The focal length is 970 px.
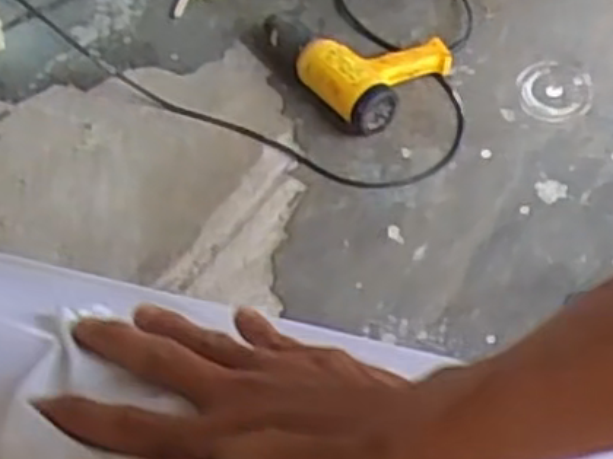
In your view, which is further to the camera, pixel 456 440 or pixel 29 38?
pixel 29 38

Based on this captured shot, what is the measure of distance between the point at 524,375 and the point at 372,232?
854 millimetres

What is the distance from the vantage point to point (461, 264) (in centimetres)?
117.7

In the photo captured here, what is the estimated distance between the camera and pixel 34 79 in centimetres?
138.7

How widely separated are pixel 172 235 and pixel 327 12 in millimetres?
383

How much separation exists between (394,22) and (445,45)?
94 millimetres

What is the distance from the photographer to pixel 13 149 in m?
1.337

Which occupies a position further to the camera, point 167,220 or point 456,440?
point 167,220

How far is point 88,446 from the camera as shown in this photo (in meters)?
0.427

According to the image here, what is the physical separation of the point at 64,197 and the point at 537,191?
605mm

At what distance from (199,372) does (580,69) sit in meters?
1.019

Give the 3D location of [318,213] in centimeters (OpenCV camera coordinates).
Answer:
(1.6, -2.1, 124.2)

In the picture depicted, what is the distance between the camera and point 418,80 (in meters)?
1.311

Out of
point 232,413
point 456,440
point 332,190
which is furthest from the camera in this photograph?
point 332,190

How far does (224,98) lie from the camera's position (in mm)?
1354

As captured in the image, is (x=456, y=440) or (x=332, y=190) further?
(x=332, y=190)

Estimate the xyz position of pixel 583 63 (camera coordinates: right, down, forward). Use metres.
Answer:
(0.388, -0.234, 1.327)

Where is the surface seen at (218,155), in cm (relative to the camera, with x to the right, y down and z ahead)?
(-11.5, -9.9, 131.4)

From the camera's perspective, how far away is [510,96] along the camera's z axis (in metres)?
1.312

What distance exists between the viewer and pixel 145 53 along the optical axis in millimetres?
1393

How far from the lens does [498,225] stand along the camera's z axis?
121.2 centimetres

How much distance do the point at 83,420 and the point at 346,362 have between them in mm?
114

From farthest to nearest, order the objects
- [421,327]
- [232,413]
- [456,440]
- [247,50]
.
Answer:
1. [247,50]
2. [421,327]
3. [232,413]
4. [456,440]
